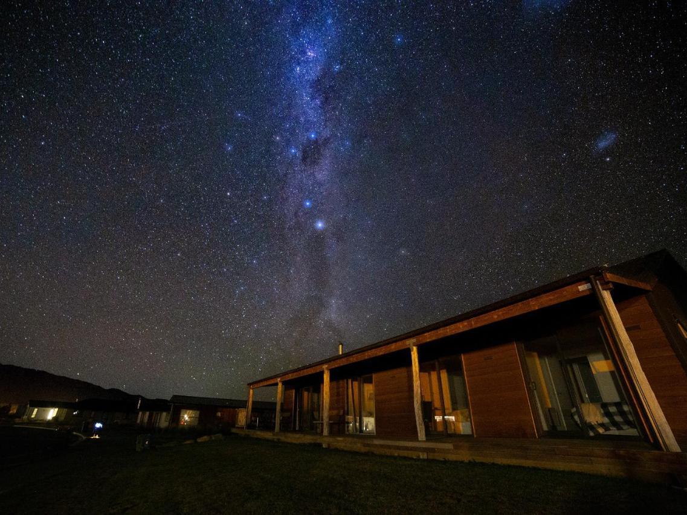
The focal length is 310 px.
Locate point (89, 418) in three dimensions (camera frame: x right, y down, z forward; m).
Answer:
(-41.62, 26.64, 48.37)

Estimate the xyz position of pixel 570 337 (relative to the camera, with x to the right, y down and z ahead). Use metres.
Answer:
(5.92, 2.15, 8.43)

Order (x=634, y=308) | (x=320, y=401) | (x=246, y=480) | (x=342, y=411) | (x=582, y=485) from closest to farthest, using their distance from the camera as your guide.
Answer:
(x=582, y=485) < (x=246, y=480) < (x=634, y=308) < (x=342, y=411) < (x=320, y=401)

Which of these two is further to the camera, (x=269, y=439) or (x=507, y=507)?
(x=269, y=439)

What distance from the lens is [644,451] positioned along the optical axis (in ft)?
15.0

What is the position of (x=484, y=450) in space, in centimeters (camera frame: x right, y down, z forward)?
(295, 411, 667)

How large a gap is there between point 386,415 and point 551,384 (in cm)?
559

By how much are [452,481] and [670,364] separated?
5.13 meters

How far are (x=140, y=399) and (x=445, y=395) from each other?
4640cm

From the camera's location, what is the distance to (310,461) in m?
7.58

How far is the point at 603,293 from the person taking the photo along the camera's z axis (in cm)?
567

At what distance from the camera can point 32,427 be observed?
34187 mm

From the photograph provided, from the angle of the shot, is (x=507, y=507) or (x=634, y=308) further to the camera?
(x=634, y=308)

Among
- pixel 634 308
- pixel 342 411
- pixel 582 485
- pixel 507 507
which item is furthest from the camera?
pixel 342 411

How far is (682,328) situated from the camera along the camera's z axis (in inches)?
301

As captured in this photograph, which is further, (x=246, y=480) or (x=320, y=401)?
(x=320, y=401)

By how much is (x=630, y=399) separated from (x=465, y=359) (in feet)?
12.2

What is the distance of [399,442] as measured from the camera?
8042 millimetres

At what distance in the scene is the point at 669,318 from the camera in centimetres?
722

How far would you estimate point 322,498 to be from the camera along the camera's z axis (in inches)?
170

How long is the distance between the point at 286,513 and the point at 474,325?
568 centimetres

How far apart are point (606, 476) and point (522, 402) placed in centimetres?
299

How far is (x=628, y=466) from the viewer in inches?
186
